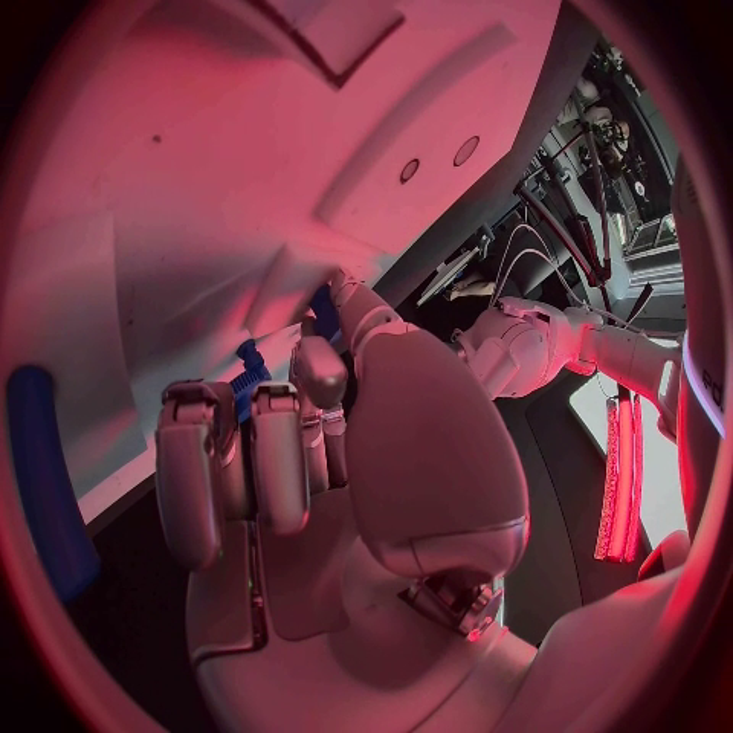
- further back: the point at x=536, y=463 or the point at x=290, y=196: the point at x=536, y=463
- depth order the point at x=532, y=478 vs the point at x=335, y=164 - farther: the point at x=532, y=478
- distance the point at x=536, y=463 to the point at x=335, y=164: 2.438 metres
